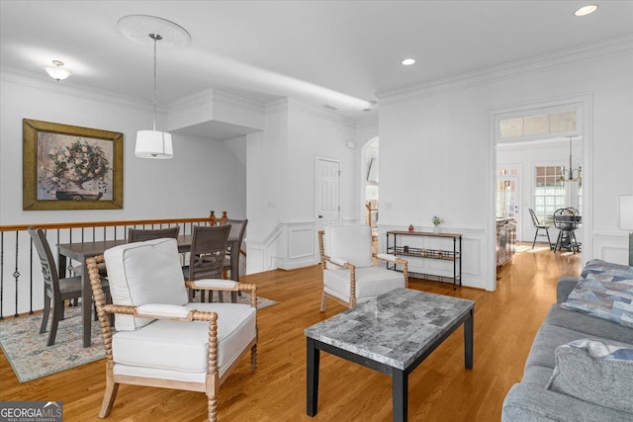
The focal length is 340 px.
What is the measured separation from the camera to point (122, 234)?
6.02 meters

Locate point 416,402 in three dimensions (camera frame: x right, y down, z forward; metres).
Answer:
(0.60, 1.15, 2.05)

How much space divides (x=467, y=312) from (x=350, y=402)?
0.99 meters

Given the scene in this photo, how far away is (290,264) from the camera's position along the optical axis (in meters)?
6.09

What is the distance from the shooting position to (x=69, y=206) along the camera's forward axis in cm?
526

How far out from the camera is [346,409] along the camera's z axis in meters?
1.99

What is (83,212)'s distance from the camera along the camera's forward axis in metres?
5.43

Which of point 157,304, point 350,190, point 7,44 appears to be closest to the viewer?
point 157,304

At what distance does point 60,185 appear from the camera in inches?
204

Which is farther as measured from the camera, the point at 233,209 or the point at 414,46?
the point at 233,209

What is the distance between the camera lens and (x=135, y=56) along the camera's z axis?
4.22m

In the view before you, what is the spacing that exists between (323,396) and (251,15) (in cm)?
332

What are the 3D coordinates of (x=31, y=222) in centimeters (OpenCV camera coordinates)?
(-410, 17, 489)

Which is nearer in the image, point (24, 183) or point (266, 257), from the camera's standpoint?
point (24, 183)

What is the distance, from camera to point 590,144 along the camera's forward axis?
12.8 ft

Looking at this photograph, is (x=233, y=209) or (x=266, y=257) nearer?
(x=266, y=257)

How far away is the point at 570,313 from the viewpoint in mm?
2121

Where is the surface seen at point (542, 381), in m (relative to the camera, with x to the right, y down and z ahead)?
(0.85, 0.65, 1.29)

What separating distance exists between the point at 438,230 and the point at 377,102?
2559 millimetres

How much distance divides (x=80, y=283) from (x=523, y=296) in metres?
4.89

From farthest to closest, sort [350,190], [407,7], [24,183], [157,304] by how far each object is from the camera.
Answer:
[350,190] → [24,183] → [407,7] → [157,304]

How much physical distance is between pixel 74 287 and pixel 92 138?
341 centimetres

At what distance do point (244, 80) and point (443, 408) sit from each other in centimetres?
467
